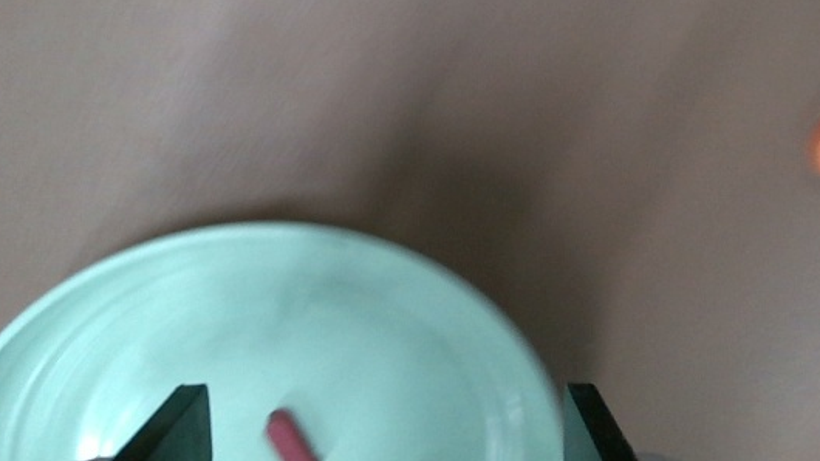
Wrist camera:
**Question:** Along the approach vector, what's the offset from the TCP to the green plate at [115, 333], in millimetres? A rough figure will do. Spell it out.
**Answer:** Twenty millimetres.

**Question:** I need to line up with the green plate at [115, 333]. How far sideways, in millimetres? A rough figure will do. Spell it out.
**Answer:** Eighty-six millimetres left.

